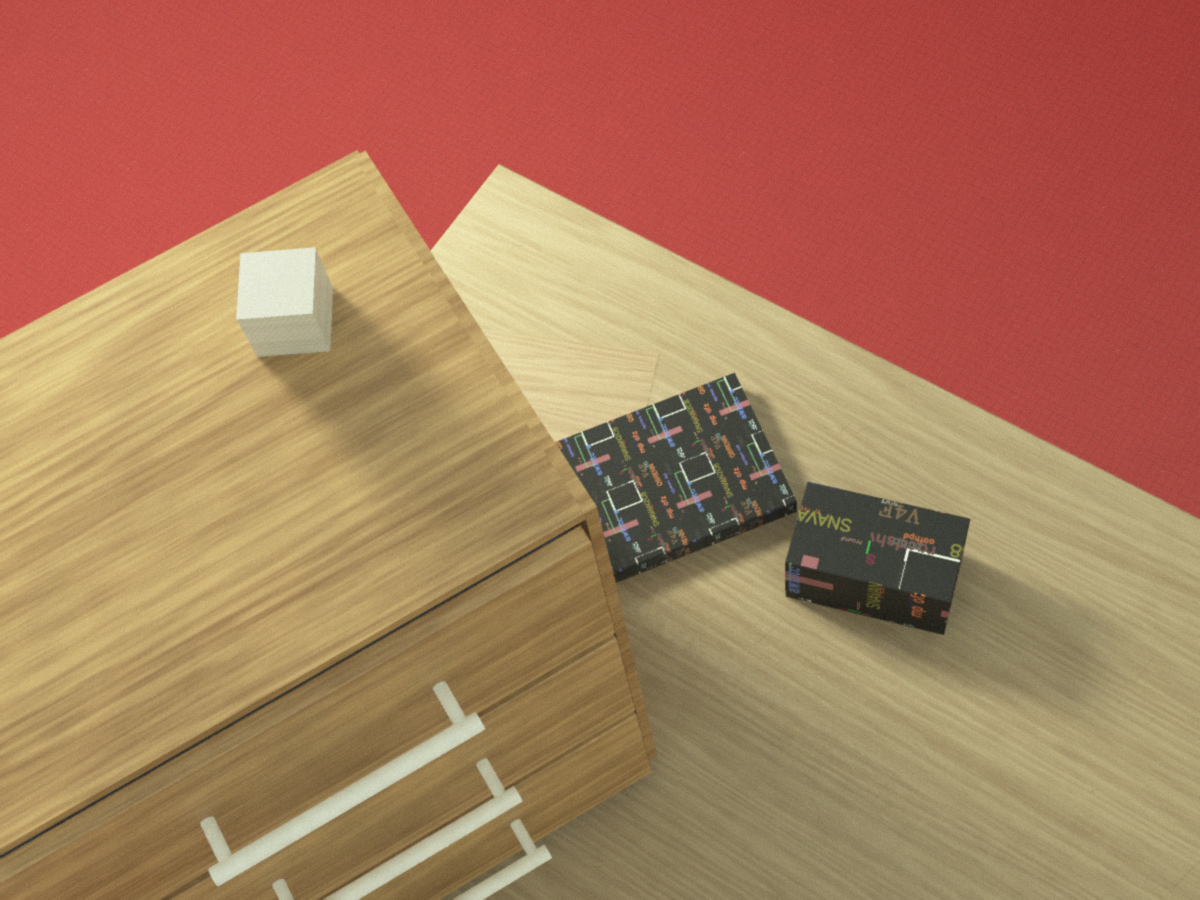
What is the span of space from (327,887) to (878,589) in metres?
0.457

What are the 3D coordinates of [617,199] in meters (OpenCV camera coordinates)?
(0.023, -0.323, 2.339)

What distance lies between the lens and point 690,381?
1.510m

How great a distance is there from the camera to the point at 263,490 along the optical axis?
98.4cm

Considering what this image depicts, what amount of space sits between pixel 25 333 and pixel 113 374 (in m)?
0.063

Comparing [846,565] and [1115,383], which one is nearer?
[846,565]

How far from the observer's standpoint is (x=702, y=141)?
236.6 centimetres

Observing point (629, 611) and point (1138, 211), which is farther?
point (1138, 211)

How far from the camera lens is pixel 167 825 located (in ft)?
3.167

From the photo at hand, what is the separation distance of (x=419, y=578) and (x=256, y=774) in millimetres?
141

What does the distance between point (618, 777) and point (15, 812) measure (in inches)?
20.23

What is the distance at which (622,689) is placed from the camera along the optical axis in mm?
1175

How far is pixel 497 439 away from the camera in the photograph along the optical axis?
98.4 cm

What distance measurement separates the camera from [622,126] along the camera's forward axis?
2389 mm

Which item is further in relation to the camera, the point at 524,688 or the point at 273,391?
the point at 524,688

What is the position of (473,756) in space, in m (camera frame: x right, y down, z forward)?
(-0.079, 0.191, 1.128)

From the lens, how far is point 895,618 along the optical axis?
139.0 cm
